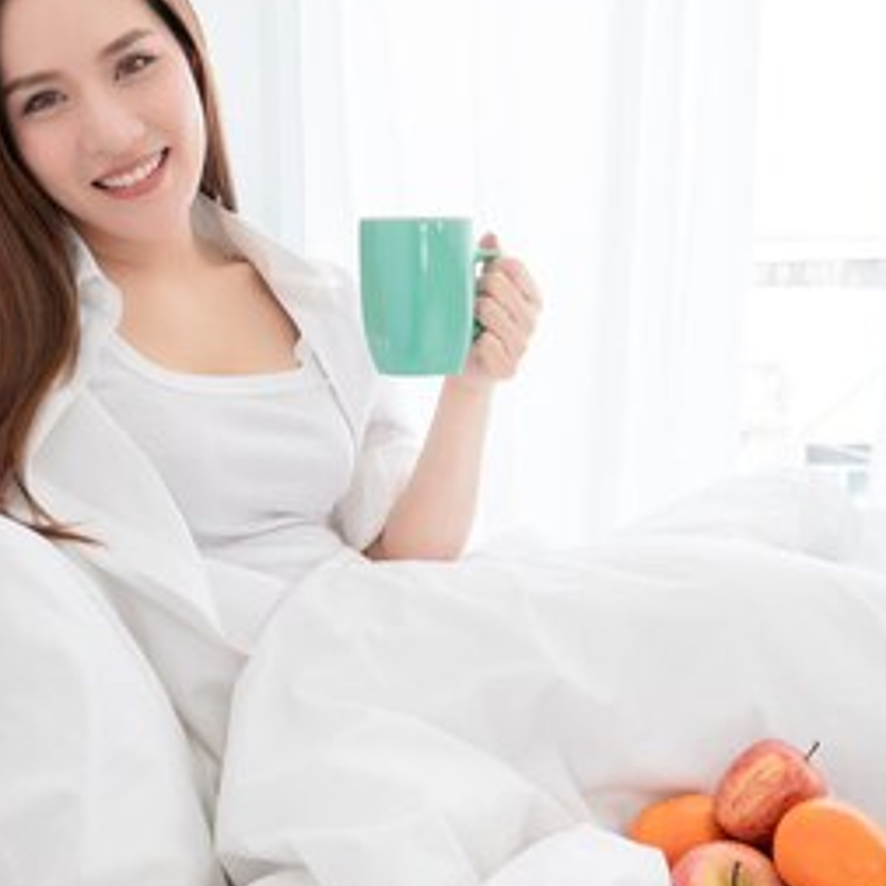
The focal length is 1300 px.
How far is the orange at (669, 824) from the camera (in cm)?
92.5
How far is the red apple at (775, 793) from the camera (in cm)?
89.9
